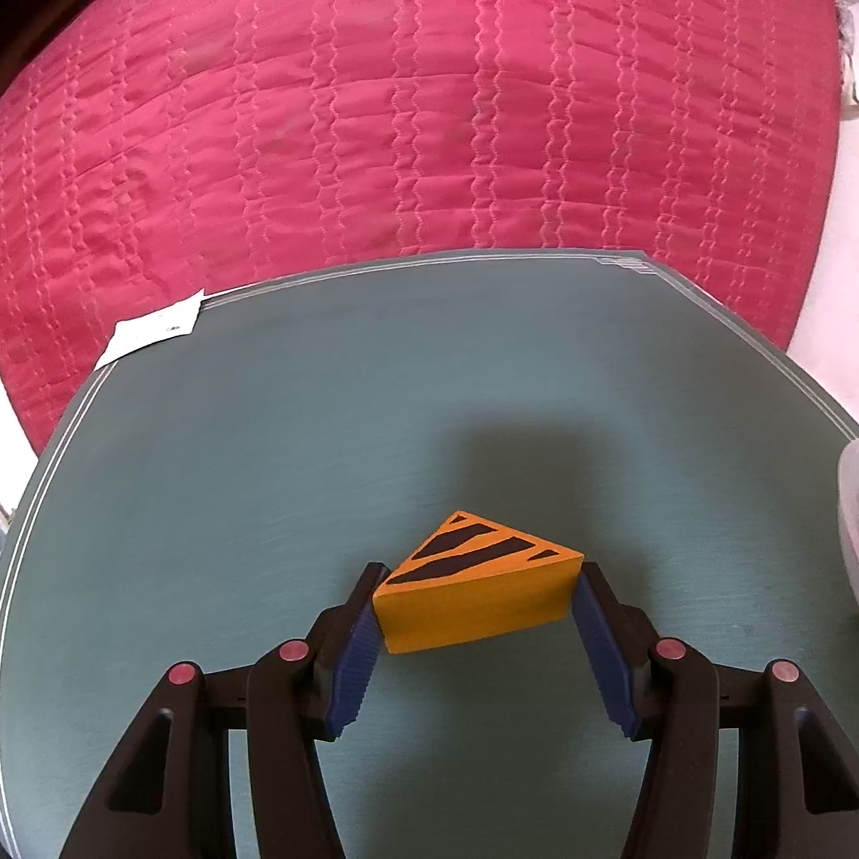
Prompt: Is the orange striped block at (x=477, y=579)'s width bigger than 2.1 centimeters? Format: JSON
Response: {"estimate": true}

Prompt: how far away is the orange striped block at (x=477, y=579) from the camera in this shot
I need it in centimeters. Round it. Format: JSON
Response: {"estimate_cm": 10}

